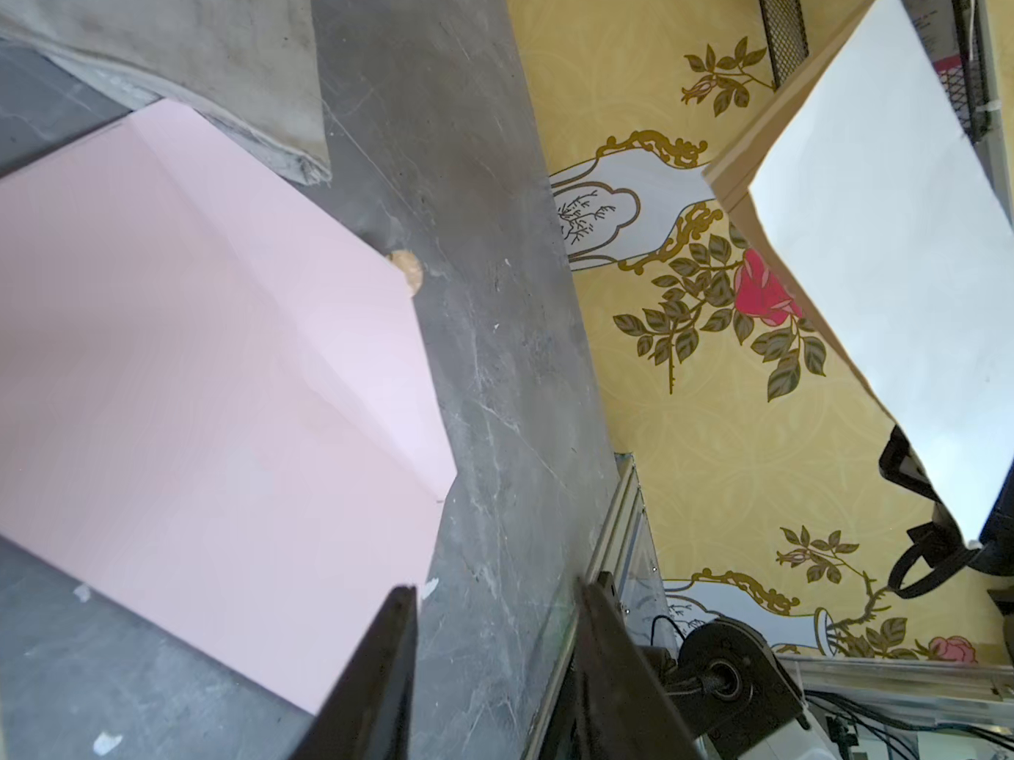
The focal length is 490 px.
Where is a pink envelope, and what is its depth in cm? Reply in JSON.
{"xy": [125, 355], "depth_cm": 15.2}
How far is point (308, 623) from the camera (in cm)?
19.1
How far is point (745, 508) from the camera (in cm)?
63.5
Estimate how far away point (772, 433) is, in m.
0.61
